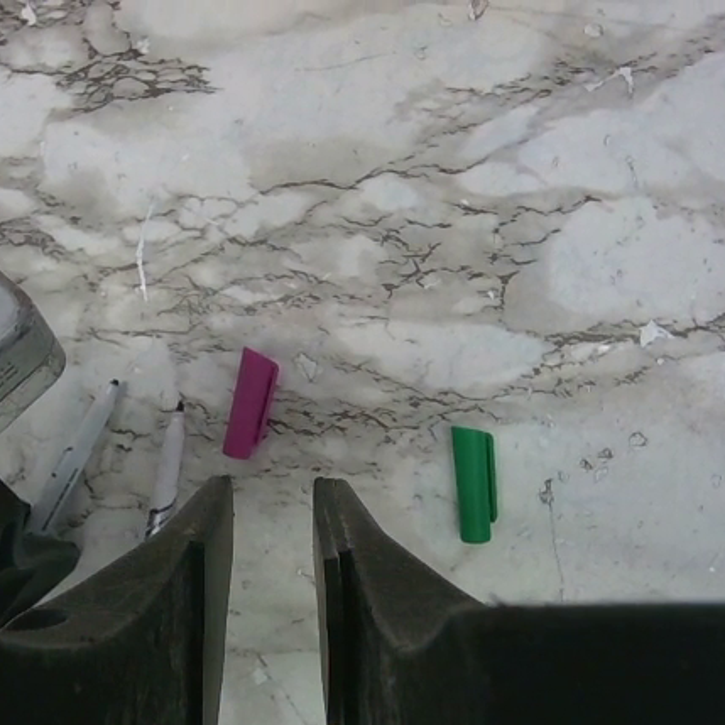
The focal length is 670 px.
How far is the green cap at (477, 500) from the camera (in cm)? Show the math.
Real size ≈ 3.9 cm
Edges: (472, 430), (480, 541)
Size in pixels = √((480 − 472)² + (541 − 430)²) = 111 px
Depth = focal length × real size ÷ size in pixels = 670 × 3.9 ÷ 111 = 23.5 cm
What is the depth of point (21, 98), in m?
0.279
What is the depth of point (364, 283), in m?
0.250
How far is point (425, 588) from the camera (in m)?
0.084
